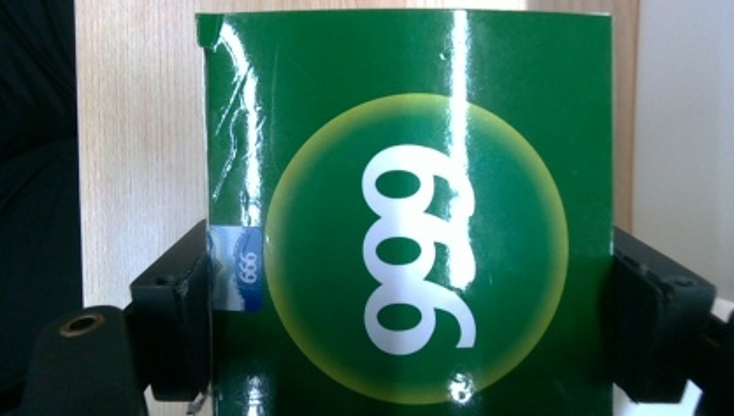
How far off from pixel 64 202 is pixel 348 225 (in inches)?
20.37

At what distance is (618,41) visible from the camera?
0.163m

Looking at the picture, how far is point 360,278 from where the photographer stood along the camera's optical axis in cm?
7.1

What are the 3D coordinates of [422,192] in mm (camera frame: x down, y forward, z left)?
(-3, 70, -10)

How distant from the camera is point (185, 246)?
3.02 inches

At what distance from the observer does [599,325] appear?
7.4 cm

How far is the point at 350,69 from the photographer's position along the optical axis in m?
0.069

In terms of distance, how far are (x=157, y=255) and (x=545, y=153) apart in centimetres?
15.1

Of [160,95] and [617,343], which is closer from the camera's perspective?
[617,343]

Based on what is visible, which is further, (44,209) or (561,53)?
(44,209)

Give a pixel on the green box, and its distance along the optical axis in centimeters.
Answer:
(410, 218), 7.1 centimeters

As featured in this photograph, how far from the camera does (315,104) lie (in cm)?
6.9

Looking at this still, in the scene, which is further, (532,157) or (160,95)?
(160,95)

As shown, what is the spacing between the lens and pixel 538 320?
2.86 inches

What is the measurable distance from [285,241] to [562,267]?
0.053 meters

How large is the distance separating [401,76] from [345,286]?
4.0 centimetres

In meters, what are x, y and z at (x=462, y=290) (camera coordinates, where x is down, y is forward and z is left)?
(0.015, 0.071, -0.018)

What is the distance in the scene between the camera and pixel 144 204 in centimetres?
15.7
